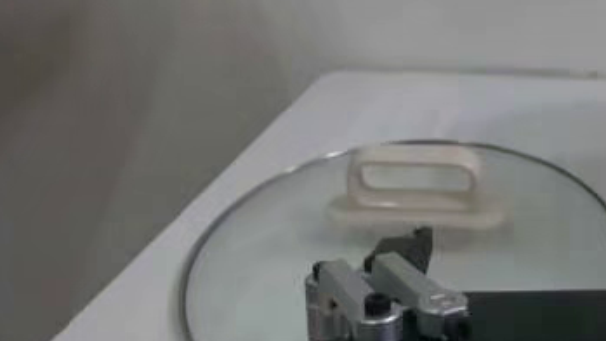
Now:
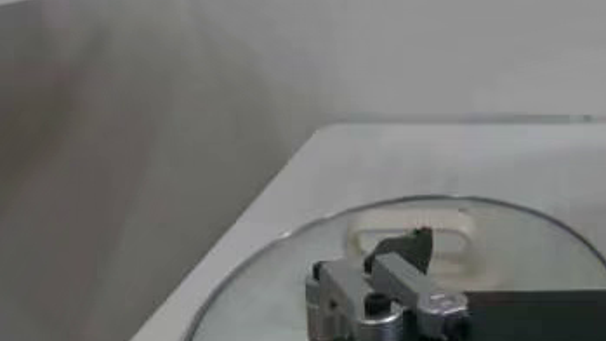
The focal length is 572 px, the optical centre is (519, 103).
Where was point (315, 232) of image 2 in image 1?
[316, 170]
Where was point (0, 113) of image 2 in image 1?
[2, 44]
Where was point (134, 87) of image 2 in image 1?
[137, 24]
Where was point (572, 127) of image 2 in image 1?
[578, 83]
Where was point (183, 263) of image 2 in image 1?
[183, 203]
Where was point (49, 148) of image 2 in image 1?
[51, 82]
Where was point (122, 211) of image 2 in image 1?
[124, 149]
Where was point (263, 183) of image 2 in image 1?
[265, 127]
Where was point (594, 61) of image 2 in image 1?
[604, 17]
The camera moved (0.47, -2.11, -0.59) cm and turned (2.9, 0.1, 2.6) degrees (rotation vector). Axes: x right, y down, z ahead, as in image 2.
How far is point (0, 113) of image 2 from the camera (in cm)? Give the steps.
Match in image 1: (2, 44)
Lens distortion: too large to triangulate
Estimated depth ≈ 72.2 cm
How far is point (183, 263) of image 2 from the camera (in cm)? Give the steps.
Match in image 1: (183, 203)
Lens distortion: small
With the camera's turn undone = (183, 203) rotated by (-2.9, -0.1, -2.6) degrees = (184, 249)
Shift in y = 249 - 263 = -14 px
Pixels from centre = 249 - 103 = 146 px
Depth = (focal length · move down - pixels from centre · move ahead) / shift = (572 · (-2.11) - 146 · (-0.59)) / (-14) = (-1206.92 - (-86.14)) / (-14) = -1120.78 / (-14) = 80.1 cm
